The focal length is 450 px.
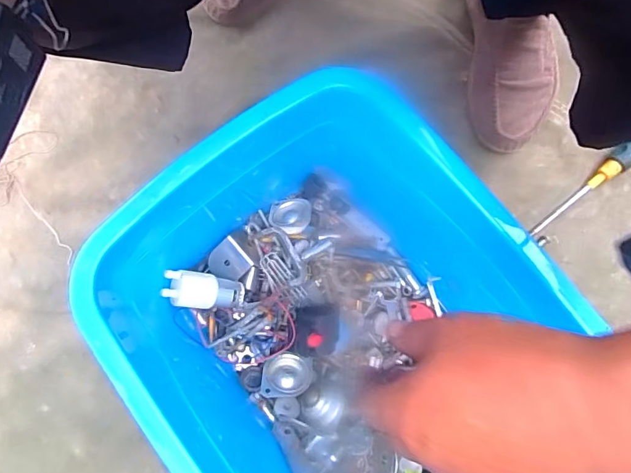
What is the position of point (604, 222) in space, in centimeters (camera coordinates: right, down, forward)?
(34.5, -1.9, 56.3)

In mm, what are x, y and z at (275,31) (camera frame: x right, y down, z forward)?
(-52, -261, 558)

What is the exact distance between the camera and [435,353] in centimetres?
21.9

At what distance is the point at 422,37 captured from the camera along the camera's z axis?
0.567m

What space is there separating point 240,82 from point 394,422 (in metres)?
0.449

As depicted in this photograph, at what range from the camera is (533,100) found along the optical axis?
21.15 inches

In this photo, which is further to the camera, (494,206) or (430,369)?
(494,206)

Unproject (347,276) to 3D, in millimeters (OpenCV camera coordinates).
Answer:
(33, 42, 492)

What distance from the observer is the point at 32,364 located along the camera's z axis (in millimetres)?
480

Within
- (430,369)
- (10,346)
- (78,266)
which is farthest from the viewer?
(10,346)

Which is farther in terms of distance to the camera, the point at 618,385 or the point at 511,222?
the point at 511,222

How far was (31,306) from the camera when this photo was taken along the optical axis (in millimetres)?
482

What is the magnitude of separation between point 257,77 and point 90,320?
1.214 feet

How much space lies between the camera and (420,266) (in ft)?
1.628

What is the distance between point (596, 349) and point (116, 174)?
19.19 inches

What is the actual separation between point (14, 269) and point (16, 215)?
67mm

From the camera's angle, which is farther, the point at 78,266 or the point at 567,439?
the point at 78,266

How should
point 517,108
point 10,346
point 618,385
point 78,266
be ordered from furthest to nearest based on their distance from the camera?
point 517,108
point 10,346
point 78,266
point 618,385

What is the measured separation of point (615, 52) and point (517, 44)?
208 millimetres

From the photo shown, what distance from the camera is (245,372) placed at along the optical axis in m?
0.476

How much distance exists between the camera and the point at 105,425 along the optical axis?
48.3 centimetres

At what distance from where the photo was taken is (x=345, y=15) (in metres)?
0.566

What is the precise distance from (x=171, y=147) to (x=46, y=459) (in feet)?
1.192
